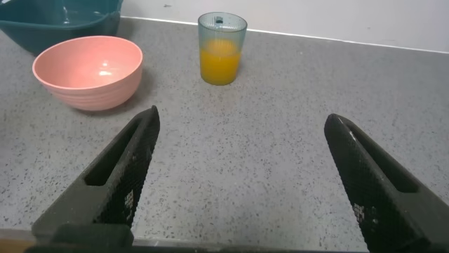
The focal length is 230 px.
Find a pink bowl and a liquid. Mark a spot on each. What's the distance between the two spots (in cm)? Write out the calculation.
Pink bowl: at (88, 69), depth ≈ 39.3 cm
Liquid: at (219, 51), depth ≈ 38.5 cm
Offset in the image plane ≈ 23.0 cm
Depth offset = 39.3 - 38.5 = 0.8 cm
Total distance = √(offset in the image plane² + depth offset²) = √(23.0² + 0.8²) = 23.0 cm
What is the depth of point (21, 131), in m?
0.32
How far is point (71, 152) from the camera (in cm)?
30.7
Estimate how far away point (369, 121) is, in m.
0.40
